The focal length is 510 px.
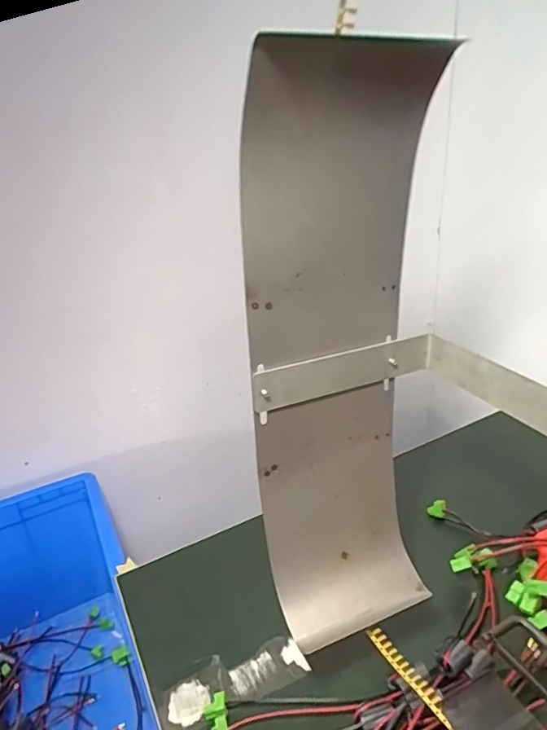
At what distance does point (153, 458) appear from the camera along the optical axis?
33.33 inches

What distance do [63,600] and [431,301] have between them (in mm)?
819

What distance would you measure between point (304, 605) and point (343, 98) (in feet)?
1.16

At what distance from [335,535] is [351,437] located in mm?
85

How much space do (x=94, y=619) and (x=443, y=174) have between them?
0.89 metres

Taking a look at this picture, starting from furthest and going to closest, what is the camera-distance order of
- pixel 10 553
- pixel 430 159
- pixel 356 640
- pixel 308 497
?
pixel 430 159
pixel 10 553
pixel 356 640
pixel 308 497

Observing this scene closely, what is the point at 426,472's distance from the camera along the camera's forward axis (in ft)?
2.11

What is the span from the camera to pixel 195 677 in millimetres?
444

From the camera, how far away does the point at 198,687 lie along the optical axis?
43.7 centimetres

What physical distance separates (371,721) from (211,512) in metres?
0.56

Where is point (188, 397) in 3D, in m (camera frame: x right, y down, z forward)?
(-0.134, 0.052, 0.806)

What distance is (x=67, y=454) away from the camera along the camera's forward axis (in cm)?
77.3

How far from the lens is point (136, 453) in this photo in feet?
2.72

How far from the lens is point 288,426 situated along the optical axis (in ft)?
1.23

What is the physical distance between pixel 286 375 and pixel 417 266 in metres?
0.68

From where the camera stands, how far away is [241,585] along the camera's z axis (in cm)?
52.5

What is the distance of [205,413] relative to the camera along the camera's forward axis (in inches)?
32.98

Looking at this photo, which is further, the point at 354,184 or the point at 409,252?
the point at 409,252

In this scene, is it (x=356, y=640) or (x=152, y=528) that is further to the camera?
(x=152, y=528)

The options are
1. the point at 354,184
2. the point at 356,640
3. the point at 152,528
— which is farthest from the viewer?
the point at 152,528

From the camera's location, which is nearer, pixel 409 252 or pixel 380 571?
pixel 380 571

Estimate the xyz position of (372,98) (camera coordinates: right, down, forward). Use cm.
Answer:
(5.7, -15.2, 29.2)

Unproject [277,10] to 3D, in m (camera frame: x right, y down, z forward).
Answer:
(0.002, -0.190, 0.275)
